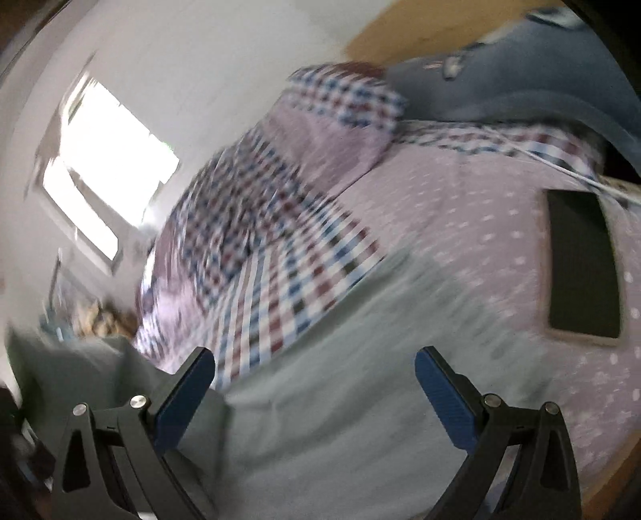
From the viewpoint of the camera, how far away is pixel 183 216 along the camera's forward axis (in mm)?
887

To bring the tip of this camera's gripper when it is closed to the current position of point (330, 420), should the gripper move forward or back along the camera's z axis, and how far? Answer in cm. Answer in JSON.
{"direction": "forward", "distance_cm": 6.5}

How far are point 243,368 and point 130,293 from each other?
5.189ft

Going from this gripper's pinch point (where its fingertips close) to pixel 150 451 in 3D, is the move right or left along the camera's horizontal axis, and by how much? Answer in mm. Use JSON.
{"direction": "left", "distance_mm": 43}

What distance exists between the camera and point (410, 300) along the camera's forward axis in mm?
217

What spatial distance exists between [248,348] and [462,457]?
14.22 inches

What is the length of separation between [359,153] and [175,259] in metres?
0.781

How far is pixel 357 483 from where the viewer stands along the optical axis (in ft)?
0.448

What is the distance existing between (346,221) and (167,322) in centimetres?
73.0

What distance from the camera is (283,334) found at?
1.190 feet

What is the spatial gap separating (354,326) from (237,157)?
86.2 cm

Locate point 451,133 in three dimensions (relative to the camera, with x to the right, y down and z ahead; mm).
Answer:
(294, -312, 406)

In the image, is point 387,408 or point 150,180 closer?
point 387,408

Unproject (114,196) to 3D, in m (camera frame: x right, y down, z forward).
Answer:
(-1.258, -0.505, 1.096)

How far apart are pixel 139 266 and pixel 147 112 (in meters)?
0.983

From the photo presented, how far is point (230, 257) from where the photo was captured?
2.436 feet

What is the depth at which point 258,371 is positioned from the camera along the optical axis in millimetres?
320

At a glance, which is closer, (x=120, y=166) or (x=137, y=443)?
(x=137, y=443)

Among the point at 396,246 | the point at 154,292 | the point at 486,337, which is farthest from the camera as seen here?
the point at 154,292

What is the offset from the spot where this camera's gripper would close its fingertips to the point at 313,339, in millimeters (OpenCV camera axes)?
(-3, 38, 158)

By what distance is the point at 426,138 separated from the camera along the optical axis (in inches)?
18.57

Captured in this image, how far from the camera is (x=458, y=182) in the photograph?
302mm

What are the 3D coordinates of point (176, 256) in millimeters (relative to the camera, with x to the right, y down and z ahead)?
(-557, -83, 874)

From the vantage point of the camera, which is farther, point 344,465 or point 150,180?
point 150,180

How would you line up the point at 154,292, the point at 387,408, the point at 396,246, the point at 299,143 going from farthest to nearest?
the point at 154,292 > the point at 299,143 > the point at 396,246 > the point at 387,408

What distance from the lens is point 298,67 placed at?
38.01 inches

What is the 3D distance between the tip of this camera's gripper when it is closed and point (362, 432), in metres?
0.102
